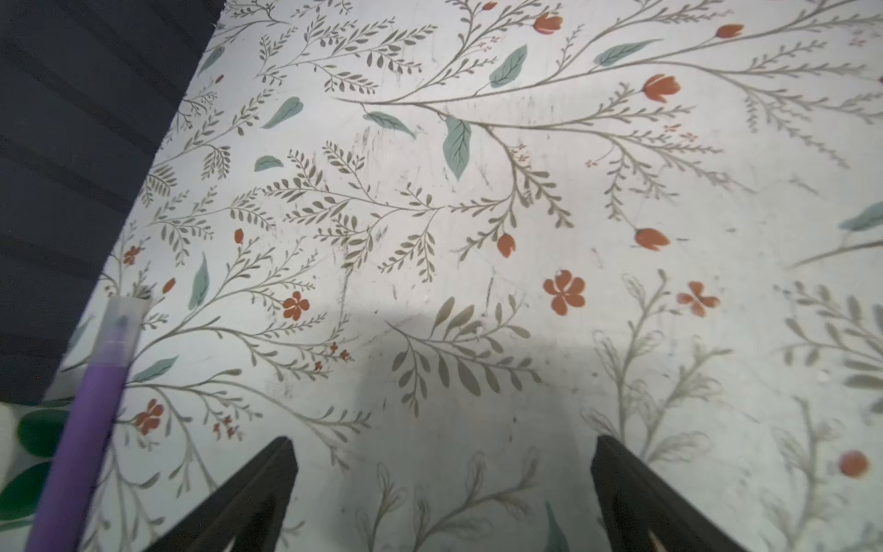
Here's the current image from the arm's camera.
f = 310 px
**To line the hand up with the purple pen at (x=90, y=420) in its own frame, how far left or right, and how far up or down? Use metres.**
Move the gripper 0.180 m to the left and 0.046 m down.

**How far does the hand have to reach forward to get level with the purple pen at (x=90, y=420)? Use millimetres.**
47 mm from the fingertips.

